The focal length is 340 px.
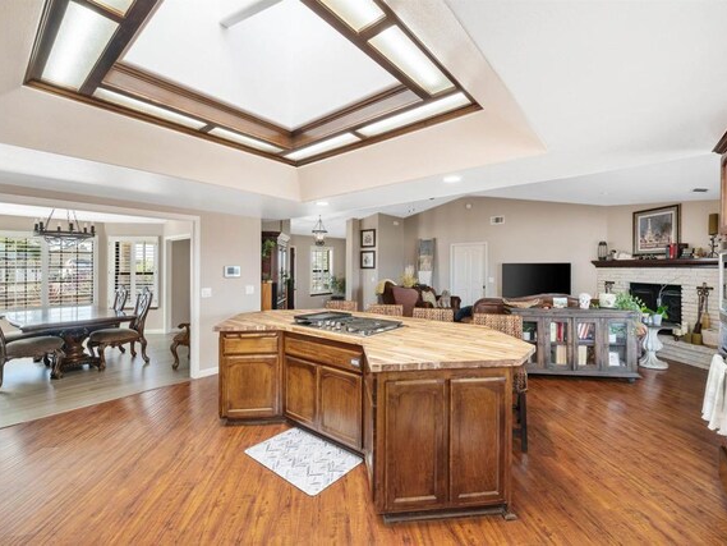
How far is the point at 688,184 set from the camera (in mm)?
4564

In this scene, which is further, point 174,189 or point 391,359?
point 174,189

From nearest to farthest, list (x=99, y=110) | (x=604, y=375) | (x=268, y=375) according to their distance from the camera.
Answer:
(x=99, y=110) → (x=268, y=375) → (x=604, y=375)

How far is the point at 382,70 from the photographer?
2.45 metres

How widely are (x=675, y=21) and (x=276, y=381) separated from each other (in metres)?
3.27

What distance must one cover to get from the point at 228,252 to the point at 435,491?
12.9 ft

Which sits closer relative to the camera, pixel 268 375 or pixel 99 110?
pixel 99 110

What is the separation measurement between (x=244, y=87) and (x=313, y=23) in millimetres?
709

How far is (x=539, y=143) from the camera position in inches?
95.5

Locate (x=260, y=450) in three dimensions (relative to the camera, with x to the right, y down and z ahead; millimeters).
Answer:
(-819, 1402, 2646)

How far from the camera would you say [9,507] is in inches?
79.3

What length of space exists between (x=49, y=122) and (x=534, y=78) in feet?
9.70

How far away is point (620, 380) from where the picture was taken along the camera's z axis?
4.28 metres

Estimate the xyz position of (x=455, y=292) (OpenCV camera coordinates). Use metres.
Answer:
(2.52, 0.53, 9.23)

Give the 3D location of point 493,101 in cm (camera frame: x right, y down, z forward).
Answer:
(80, -106, 208)

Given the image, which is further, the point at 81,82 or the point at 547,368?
the point at 547,368

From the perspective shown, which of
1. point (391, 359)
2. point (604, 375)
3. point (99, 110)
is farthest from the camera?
point (604, 375)

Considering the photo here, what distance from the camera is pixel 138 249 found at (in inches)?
287

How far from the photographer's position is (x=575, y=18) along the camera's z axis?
1228 mm

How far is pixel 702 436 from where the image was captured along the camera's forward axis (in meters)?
2.83

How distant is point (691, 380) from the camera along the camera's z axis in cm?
426

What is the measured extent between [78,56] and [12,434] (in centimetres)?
313

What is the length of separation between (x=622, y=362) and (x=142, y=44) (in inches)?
228
